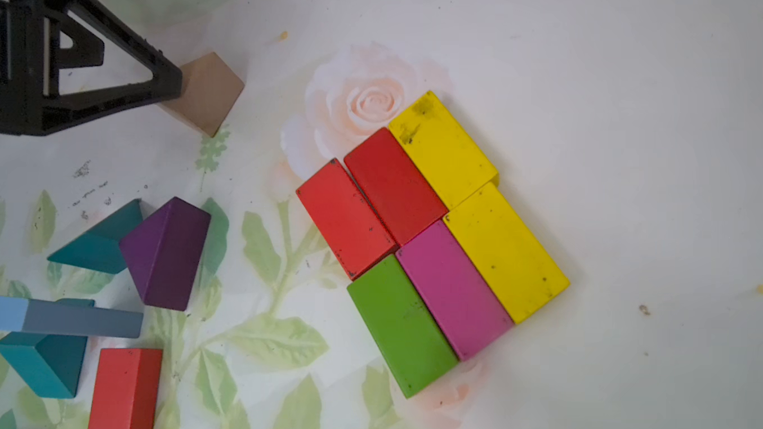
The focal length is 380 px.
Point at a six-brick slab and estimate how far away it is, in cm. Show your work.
Position in the image: (433, 242)
Edge pixels: (359, 145), (490, 342)
Size in pixels = √((490 - 359)² + (342 - 145)²) = 237 px
Actual size ≈ 11.9 cm
Depth = focal length × actual size / size in pixels = 380 × 11.9 / 237 = 19.1 cm
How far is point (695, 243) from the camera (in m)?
0.176
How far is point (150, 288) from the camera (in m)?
0.203
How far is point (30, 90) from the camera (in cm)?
15.3
